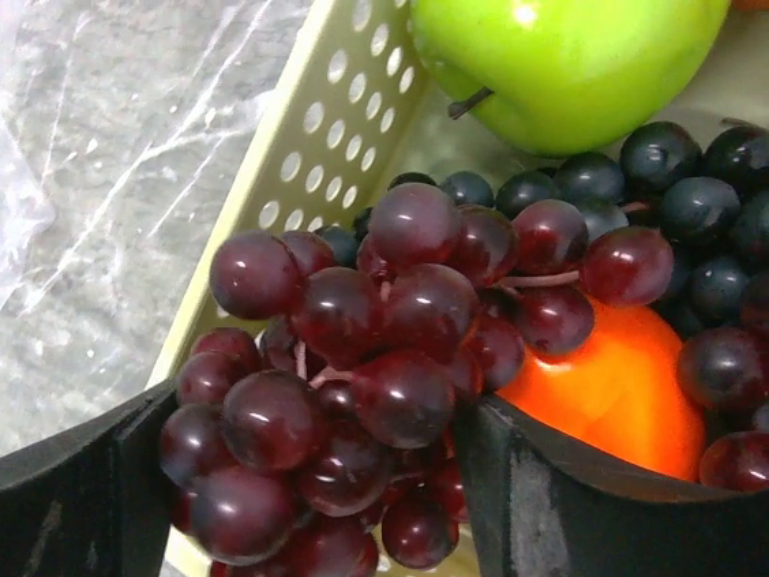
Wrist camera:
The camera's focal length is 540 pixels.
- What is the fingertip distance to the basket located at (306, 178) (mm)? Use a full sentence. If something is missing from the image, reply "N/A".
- Measured at the fingertips, my distance to the basket located at (306, 178) is 63 millimetres.
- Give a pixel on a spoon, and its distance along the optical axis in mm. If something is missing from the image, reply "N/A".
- N/A
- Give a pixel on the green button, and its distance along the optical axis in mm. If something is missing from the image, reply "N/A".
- N/A
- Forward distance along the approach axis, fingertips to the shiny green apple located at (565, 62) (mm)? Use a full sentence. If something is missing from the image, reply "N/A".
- The forward distance from the fingertips along the approach axis to the shiny green apple located at (565, 62) is 48 millimetres.
